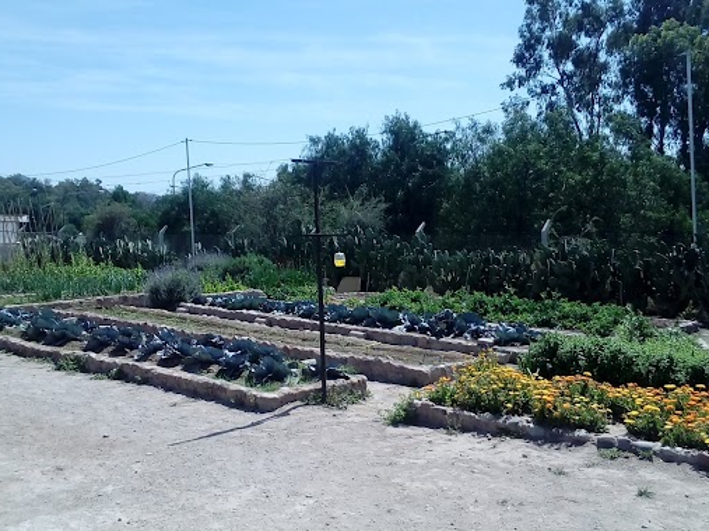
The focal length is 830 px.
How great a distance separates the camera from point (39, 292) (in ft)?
61.7

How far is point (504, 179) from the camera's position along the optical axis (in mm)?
25623

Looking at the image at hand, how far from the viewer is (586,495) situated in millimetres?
5793

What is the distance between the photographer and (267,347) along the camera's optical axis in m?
10.7

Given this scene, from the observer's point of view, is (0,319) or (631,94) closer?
(0,319)

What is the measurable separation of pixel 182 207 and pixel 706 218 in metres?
24.5

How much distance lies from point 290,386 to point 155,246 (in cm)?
1877

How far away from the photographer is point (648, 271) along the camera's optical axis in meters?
15.9

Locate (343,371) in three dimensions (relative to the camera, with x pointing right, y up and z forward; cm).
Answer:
(-13, -124, 969)

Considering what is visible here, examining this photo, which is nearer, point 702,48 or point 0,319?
point 0,319

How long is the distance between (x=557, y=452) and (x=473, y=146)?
25500 mm

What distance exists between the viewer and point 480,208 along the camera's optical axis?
26.2m

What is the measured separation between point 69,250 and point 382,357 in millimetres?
17445

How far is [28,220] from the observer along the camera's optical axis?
2645cm

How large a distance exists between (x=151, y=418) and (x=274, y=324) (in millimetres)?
6589

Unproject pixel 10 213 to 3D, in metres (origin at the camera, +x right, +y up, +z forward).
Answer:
(-10.54, 1.61, 25.21)

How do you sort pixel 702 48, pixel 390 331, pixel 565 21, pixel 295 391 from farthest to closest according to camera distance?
pixel 565 21
pixel 702 48
pixel 390 331
pixel 295 391

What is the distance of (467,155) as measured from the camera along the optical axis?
31.5m

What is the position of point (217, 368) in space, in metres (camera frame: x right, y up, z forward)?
(-1.71, -1.28, 10.30)

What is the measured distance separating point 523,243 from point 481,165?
6.98 meters

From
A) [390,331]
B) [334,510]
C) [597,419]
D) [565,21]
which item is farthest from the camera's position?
[565,21]

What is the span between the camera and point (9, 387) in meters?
10.3

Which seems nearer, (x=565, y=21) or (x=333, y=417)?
(x=333, y=417)
